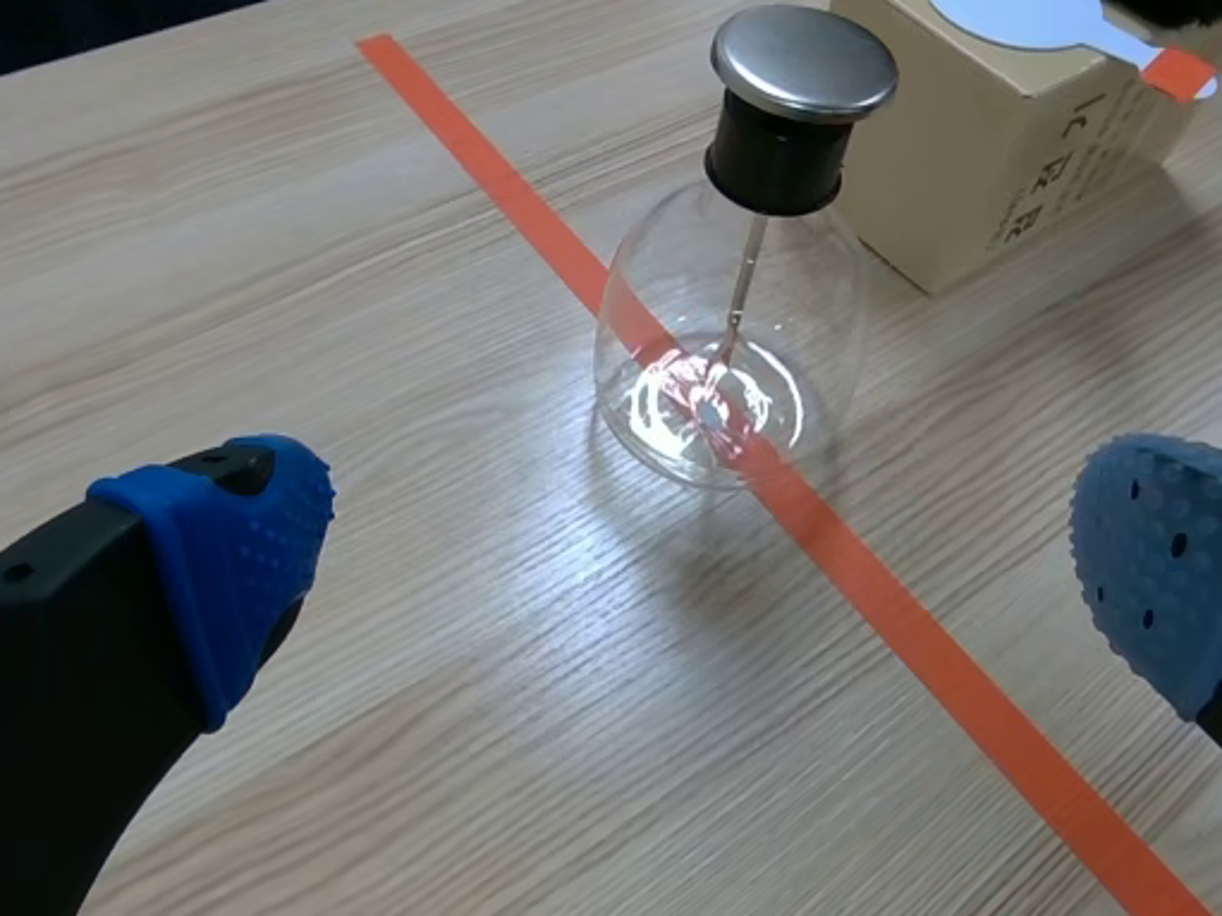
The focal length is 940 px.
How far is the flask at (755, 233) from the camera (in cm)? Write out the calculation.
Real size ~ 16.0 cm
Endpoints: (695, 485), (809, 8)
Size in the image = sqrt((809 - 695)**2 + (485 - 8)**2) = 490 px
Distance = focal length * real size / size in the image = 940 * 16.0 / 490 = 30.7 cm
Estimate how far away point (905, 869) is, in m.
0.276
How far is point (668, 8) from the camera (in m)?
0.523
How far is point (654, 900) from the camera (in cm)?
26.8
